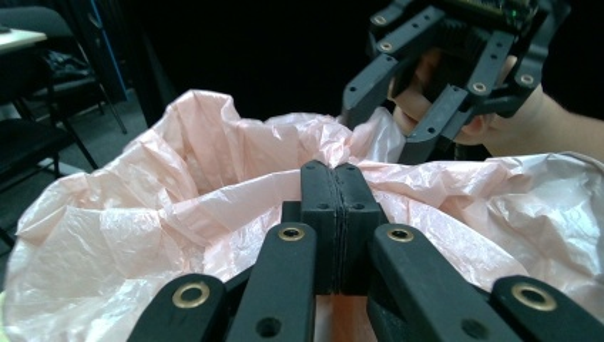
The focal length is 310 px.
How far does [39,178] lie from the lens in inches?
67.55

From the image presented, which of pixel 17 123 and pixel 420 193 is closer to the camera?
pixel 420 193

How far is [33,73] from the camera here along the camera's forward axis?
3.731 feet

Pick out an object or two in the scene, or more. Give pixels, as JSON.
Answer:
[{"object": "bag", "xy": [215, 163]}]

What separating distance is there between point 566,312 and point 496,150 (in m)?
0.249

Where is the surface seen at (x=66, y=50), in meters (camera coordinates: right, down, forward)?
(-1.441, -0.740, 1.876)

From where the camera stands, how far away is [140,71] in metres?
1.495

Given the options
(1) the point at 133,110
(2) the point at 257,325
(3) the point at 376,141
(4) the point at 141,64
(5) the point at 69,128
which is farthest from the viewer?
(1) the point at 133,110

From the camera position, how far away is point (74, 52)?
1.930 metres

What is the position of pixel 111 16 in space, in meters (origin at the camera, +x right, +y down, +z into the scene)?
(-0.867, -0.709, 1.400)

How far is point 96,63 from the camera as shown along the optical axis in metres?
2.028

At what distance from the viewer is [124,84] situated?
2.288 m

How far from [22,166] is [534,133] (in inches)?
60.54

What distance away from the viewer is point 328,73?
122.0cm

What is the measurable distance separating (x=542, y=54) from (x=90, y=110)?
112.43 inches

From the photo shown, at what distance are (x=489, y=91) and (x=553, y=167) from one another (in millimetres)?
45

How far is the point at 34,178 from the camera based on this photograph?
5.629ft

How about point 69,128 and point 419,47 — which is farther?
point 69,128
